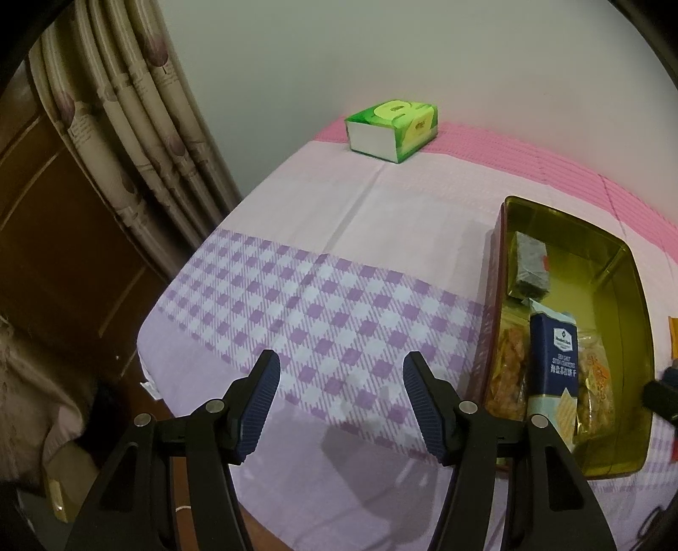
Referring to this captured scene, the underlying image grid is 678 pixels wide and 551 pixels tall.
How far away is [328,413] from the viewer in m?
0.173

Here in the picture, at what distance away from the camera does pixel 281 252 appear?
0.275m

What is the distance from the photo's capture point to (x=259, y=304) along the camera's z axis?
0.791 ft

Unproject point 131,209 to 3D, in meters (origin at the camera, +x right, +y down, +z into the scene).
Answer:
(-0.636, -0.236, 0.585)

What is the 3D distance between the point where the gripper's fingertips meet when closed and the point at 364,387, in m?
0.064

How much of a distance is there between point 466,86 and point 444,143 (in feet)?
0.464

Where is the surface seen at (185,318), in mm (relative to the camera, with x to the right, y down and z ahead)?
(-168, 34, 248)

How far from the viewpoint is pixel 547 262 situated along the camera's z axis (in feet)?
0.591

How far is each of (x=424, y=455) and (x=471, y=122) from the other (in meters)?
0.532

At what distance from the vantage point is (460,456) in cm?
5.5

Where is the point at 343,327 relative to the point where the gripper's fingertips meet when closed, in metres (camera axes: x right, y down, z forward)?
(0.003, -0.002, 0.080)

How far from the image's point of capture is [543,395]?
0.120m

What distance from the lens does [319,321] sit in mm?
218

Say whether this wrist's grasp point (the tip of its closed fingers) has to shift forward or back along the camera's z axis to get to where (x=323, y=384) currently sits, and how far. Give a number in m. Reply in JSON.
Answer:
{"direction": "forward", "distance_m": 0.055}

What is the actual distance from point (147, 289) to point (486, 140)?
116.8 centimetres

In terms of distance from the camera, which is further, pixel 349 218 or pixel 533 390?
pixel 349 218

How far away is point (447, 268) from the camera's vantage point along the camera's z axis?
22.6 centimetres

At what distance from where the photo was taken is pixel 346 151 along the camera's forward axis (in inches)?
15.27

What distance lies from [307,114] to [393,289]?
0.548 metres

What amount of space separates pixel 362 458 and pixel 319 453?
0.030 metres

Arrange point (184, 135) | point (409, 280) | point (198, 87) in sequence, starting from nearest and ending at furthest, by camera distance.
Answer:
point (409, 280) → point (198, 87) → point (184, 135)

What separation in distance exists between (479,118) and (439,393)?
20.16 inches

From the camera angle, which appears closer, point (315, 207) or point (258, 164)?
point (315, 207)

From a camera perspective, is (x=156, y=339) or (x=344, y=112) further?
(x=344, y=112)

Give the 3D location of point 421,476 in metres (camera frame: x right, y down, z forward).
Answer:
(0.055, 0.127, 0.135)

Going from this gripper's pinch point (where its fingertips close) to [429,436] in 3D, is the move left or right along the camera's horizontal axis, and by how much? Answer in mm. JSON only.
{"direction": "right", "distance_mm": 31}

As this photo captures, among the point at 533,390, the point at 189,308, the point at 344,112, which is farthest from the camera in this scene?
the point at 344,112
